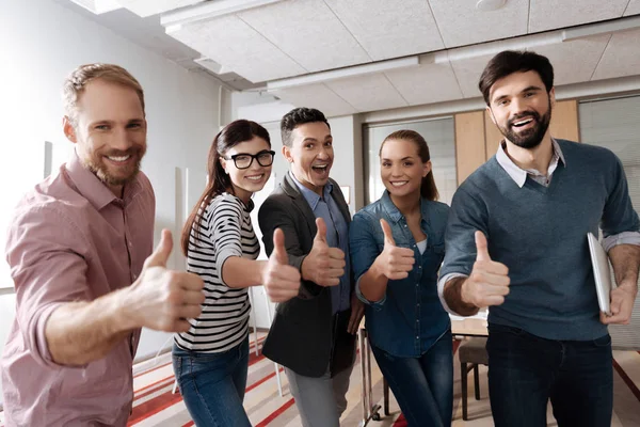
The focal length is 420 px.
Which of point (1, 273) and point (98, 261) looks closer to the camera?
point (98, 261)

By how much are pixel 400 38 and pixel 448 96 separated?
1.61 meters

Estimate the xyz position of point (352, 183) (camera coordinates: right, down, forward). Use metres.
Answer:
(0.43, -0.40, 5.53)

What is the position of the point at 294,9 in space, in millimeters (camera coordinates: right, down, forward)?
(-187, -1523, 3105)

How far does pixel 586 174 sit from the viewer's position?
1.36 meters

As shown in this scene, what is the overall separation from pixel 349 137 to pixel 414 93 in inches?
43.4

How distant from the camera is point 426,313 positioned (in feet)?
5.38

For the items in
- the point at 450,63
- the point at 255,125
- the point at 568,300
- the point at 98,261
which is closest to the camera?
the point at 98,261

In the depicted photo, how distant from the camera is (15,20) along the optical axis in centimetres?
358

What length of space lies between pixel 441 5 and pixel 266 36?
1426 mm

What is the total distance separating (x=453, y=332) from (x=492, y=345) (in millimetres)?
1518

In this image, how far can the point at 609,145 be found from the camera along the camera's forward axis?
15.4 ft

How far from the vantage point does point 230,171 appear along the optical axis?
171 cm

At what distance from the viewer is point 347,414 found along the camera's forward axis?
10.4 feet

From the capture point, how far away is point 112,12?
13.7 feet

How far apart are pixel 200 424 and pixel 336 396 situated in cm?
72

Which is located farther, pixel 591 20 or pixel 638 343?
pixel 638 343

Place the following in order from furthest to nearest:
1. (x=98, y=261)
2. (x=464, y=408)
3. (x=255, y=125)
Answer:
1. (x=464, y=408)
2. (x=255, y=125)
3. (x=98, y=261)

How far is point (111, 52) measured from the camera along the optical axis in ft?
14.9

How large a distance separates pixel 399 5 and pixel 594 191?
7.39 feet

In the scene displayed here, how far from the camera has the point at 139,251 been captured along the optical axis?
50.0 inches

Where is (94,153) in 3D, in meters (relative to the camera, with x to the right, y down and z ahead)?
(-0.60, -0.16, 1.10)

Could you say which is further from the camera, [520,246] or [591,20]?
[591,20]
